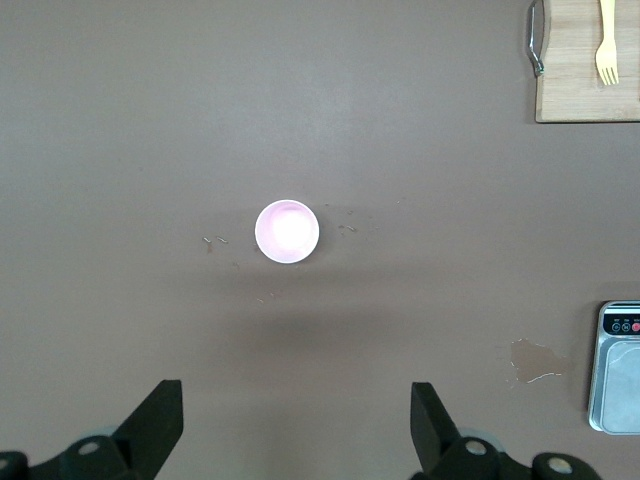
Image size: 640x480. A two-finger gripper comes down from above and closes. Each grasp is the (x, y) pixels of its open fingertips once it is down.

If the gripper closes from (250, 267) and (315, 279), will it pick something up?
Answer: No

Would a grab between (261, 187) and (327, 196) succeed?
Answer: No

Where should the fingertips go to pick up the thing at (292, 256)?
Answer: [[255, 239], [321, 241]]

